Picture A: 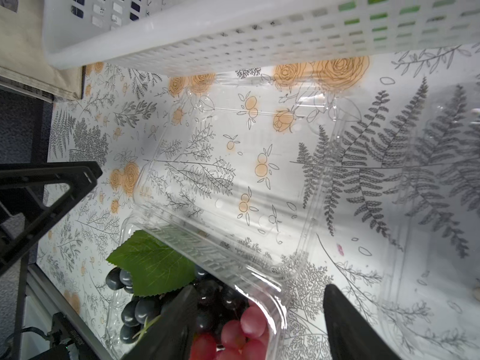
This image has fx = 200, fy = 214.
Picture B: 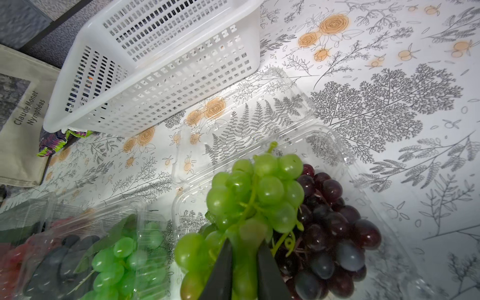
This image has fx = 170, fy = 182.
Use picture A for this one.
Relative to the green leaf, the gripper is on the right.
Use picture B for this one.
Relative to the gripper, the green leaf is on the left.
